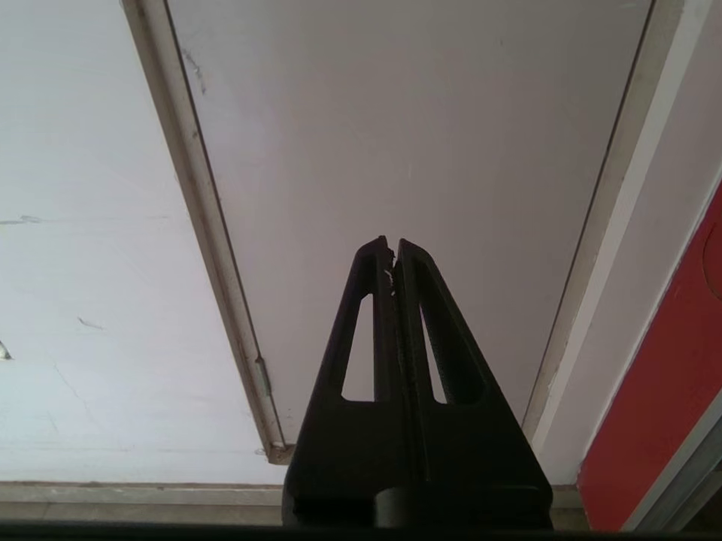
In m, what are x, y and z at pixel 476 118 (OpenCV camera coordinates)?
(0.136, -0.181, 0.583)

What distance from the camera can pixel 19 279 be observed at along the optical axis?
2.332 feet

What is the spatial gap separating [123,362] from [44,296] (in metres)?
0.171

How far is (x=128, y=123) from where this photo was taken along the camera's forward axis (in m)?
0.559

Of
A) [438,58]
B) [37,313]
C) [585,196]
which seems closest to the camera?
[438,58]

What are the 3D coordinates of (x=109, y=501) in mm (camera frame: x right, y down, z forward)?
(-602, 553, 1135)

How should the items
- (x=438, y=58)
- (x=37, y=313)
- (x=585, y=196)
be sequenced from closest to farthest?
1. (x=438, y=58)
2. (x=585, y=196)
3. (x=37, y=313)

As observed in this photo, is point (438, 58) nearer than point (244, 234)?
Yes

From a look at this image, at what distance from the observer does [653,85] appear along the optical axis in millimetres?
554

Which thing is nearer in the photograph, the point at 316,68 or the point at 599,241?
the point at 316,68

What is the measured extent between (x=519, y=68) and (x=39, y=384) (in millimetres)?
941

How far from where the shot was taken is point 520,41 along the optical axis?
1.737 feet

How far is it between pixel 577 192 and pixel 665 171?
9.9cm

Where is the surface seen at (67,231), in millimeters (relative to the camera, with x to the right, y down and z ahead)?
(-403, -54, 654)

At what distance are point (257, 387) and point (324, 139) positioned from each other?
0.516 metres

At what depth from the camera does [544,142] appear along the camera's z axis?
602 mm

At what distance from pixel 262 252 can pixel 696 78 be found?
56.1 cm

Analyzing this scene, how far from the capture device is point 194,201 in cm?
64.5

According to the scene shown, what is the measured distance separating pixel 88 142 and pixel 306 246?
0.305 meters

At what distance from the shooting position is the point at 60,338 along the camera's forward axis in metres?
0.794

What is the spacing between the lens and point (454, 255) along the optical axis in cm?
71.4

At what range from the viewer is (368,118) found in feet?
1.915

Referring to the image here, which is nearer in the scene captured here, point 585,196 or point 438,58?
point 438,58
